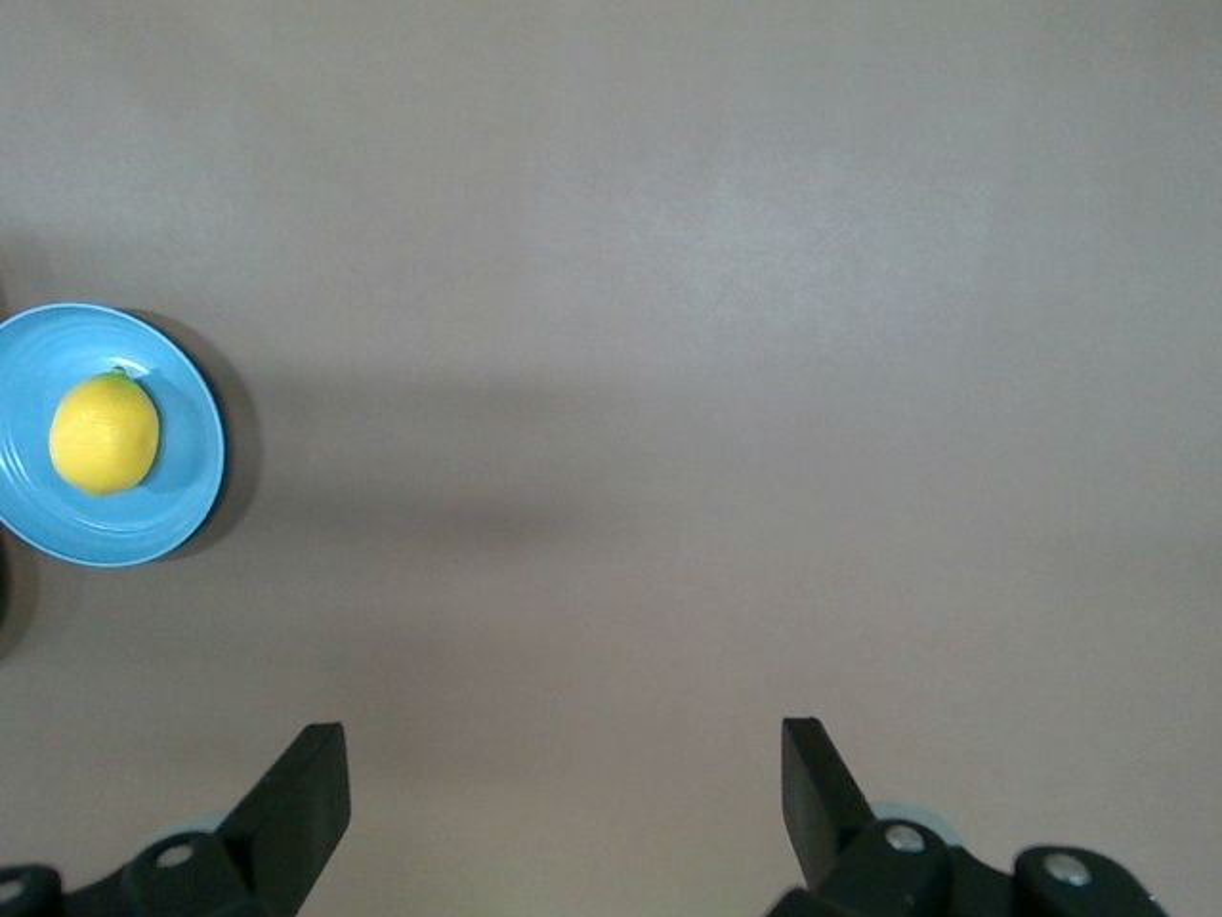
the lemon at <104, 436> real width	8.0 cm.
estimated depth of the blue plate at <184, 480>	56.8 cm.
